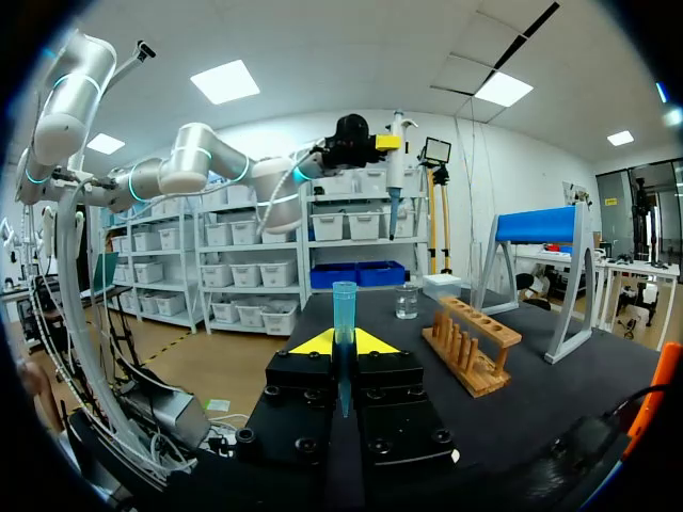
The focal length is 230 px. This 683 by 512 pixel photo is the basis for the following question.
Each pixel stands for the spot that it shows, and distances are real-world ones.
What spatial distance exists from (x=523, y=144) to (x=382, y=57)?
275.1cm

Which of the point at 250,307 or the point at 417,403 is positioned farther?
the point at 250,307

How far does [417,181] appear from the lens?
200.2 centimetres

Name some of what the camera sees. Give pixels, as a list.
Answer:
- glass beaker [407,301]
- wooden tube rack [470,344]

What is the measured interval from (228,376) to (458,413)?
1.714 m

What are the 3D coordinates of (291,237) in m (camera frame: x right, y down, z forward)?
(-0.540, -0.119, 2.200)

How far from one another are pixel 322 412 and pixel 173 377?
1946 mm

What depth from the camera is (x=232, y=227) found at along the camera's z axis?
2.072 meters

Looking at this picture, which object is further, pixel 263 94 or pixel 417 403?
pixel 263 94

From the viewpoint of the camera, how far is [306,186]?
2.061m

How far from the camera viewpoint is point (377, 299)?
0.791 meters

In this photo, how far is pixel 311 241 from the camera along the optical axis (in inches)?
82.11

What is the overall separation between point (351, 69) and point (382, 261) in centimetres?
209.8

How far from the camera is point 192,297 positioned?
2.315 meters

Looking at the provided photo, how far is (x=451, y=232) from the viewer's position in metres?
2.548

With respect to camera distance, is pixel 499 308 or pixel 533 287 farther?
pixel 533 287

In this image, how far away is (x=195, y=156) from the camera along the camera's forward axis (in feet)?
1.413

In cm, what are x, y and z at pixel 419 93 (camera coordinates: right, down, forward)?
(86.3, -182.4, 207.0)
